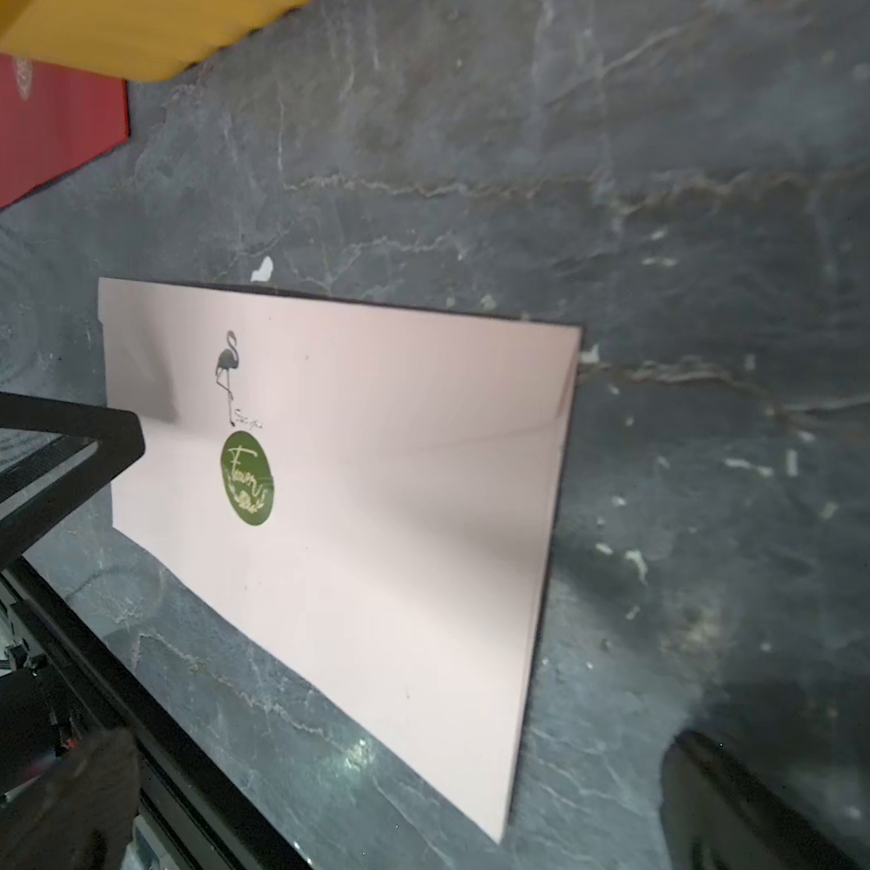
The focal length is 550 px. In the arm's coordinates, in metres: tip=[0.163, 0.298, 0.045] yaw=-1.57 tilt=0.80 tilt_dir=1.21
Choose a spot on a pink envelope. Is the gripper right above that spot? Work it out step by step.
Pink envelope: pixel (337, 491)
Spot straight below the gripper: (517, 665)
Gap right in the picture ~ -0.058 m
Gap up in the picture ~ 0.025 m
Picture right, in the arm's axes = (cos(yaw), sin(yaw)) = (cos(-1.57), sin(-1.57)) = (0.001, -1.000)
Picture up, in the arm's axes = (-sin(yaw), cos(yaw)) = (1.000, 0.001)
Move = gap right * picture right + gap up * picture up = -0.058 * (0.001, -1.000) + 0.025 * (1.000, 0.001) = (0.025, 0.058) m
Goal = tip + move = (0.163, 0.298) + (0.025, 0.058) = (0.188, 0.356) m
Distance to move = sqrt(0.025**2 + 0.058**2) = 0.063 m
Lined up (within 0.02 m)? 0.063 >= 0.02, so no
